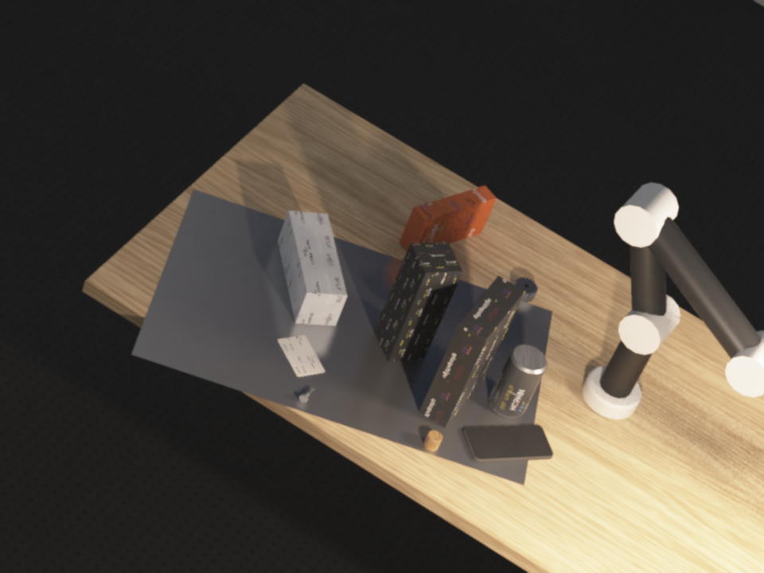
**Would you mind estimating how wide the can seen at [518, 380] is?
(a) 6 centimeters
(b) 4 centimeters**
(a) 6 centimeters

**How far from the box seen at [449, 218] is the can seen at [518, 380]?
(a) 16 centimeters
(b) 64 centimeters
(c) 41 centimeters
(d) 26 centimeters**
(c) 41 centimeters

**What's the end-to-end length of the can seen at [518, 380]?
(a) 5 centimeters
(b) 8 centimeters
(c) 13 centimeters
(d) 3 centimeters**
(c) 13 centimeters

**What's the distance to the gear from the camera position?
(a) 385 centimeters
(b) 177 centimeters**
(a) 385 centimeters

